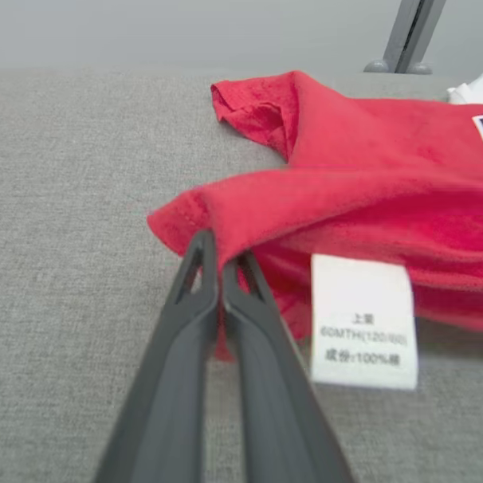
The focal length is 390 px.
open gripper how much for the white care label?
Approximately 2.5 cm
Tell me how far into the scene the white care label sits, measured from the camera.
Approximately 9.4 cm
